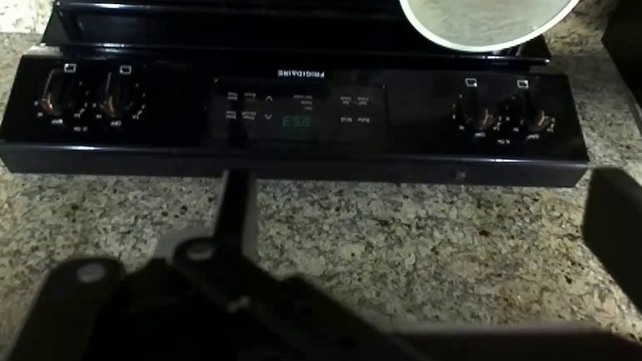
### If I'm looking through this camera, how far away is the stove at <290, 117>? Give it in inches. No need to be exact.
32 in

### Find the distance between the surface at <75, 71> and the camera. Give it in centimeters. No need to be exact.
80 cm

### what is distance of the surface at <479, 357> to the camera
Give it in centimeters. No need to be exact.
9 cm

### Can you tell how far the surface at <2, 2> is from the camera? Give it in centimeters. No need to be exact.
98 cm

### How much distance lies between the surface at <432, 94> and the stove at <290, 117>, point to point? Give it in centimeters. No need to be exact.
20 cm

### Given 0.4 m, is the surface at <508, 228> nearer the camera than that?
No

